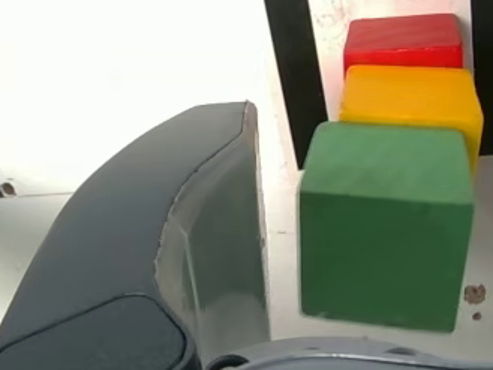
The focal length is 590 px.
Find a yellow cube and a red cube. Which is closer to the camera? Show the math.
Yellow cube: at (411, 96), depth ≈ 17.5 cm
Red cube: at (402, 39), depth ≈ 20.5 cm
Compare the depths: 17.5 < 20.5
Closer: yellow cube
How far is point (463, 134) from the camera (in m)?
0.161
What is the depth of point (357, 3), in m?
0.232
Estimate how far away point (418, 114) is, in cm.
16.4
